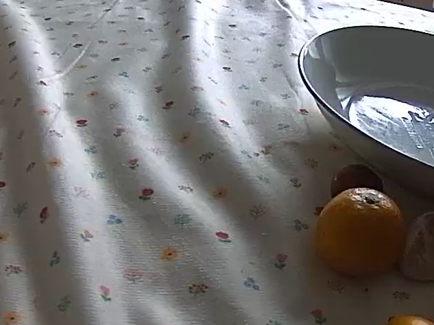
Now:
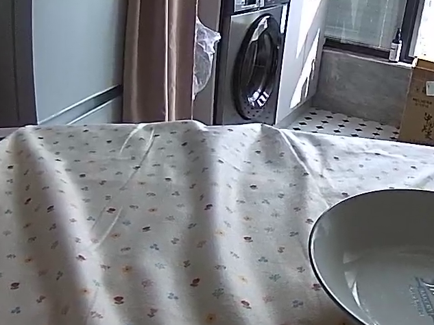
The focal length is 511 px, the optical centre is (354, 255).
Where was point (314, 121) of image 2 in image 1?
hidden
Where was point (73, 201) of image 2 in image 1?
[37, 38]
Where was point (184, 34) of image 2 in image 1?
out of view
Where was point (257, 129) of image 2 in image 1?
out of view
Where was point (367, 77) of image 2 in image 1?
out of view
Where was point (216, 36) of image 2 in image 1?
out of view
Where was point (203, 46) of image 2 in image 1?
out of view
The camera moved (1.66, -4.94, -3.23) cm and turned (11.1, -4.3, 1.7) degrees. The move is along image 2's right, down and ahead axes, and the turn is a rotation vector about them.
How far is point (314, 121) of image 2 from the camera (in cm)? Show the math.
In image 1: hidden, so can't triangulate
Depth ≈ 271.0 cm
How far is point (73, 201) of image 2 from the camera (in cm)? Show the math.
In image 1: (37, 38)
Lens distortion: too large to triangulate
Depth ≈ 38.9 cm
